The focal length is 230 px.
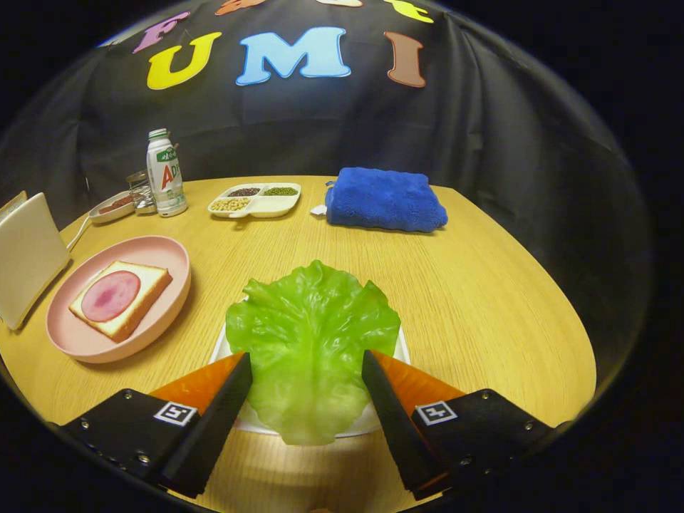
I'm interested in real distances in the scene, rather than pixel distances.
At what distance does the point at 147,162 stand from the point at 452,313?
0.544m

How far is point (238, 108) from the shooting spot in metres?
0.528

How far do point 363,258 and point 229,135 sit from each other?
64.4 centimetres

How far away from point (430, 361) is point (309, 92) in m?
0.767

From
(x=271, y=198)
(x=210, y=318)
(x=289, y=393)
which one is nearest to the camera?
(x=289, y=393)

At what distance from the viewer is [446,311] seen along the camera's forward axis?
223mm

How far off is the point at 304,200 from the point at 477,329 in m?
0.384

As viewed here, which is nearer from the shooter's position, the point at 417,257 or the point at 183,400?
the point at 183,400

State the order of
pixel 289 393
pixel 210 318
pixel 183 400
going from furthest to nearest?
pixel 210 318 → pixel 289 393 → pixel 183 400

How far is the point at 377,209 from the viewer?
1.121ft

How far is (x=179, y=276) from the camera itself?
209 millimetres

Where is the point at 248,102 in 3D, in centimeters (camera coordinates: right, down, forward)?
(-26.1, -54.8, 52.1)

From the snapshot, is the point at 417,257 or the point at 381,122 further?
the point at 381,122

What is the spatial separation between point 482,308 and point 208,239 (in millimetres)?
385

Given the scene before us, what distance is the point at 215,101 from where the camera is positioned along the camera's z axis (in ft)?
1.625

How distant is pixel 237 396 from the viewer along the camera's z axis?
95mm

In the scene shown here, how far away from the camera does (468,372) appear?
0.159 meters

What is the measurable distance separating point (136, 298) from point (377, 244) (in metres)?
0.305

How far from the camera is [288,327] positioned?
15.5cm

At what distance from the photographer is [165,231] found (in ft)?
1.056

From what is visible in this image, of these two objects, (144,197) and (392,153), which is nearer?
(144,197)

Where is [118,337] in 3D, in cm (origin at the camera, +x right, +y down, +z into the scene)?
(-18.9, 7.9, 11.8)

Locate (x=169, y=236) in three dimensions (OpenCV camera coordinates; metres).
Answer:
(-0.280, -0.043, 0.308)
